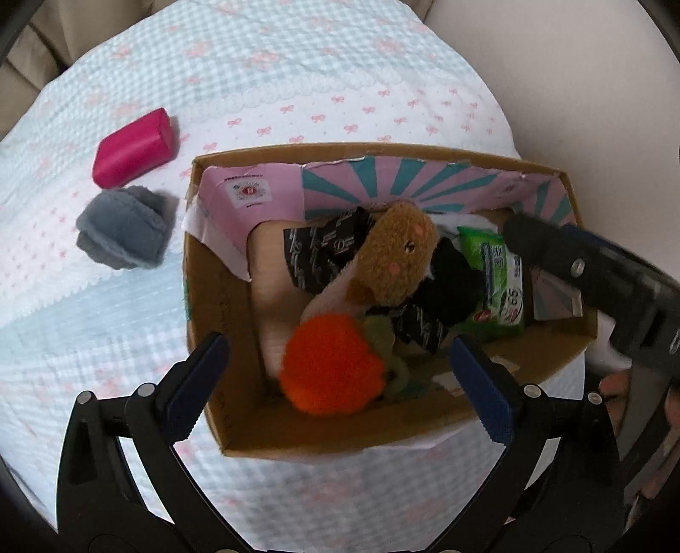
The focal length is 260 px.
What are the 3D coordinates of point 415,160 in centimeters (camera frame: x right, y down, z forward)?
(5.4, -7.2, 16.7)

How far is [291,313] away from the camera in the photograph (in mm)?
222

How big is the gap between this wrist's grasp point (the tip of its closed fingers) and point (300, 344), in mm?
40

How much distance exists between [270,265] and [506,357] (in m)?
0.220

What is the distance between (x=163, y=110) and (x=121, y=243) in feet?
0.533

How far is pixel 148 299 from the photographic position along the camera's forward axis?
0.211 m

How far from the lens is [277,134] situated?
0.883 feet

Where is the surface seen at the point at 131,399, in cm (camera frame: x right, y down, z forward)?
(-6.7, 4.3, 5.6)

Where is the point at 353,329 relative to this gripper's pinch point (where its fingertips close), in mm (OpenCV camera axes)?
(10, 6, 32)

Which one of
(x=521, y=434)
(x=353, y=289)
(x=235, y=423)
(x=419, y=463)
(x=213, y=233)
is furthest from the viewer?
(x=419, y=463)

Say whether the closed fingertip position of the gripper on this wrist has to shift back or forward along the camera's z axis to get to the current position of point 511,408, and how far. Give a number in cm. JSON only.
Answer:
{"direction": "back", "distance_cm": 7.3}

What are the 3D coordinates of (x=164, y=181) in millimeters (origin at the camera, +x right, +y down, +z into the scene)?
(-191, -92, 232)

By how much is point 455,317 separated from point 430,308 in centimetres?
2.7

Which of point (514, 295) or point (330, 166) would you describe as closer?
point (330, 166)

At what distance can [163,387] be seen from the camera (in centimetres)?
6.6

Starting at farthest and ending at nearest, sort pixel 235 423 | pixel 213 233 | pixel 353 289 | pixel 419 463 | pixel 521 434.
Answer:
pixel 419 463
pixel 353 289
pixel 213 233
pixel 235 423
pixel 521 434

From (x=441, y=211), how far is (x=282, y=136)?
19.3 centimetres

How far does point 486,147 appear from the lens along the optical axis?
31.0cm

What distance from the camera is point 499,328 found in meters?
0.216

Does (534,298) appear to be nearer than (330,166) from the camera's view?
No

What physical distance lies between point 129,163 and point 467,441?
19.55 inches

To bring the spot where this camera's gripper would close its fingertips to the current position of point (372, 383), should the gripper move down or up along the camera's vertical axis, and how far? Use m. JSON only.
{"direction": "down", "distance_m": 0.040}

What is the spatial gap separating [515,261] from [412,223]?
0.126 metres

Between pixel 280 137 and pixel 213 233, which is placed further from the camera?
pixel 280 137

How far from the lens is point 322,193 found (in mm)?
194

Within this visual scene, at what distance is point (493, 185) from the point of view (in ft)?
0.677

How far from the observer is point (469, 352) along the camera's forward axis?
92 millimetres
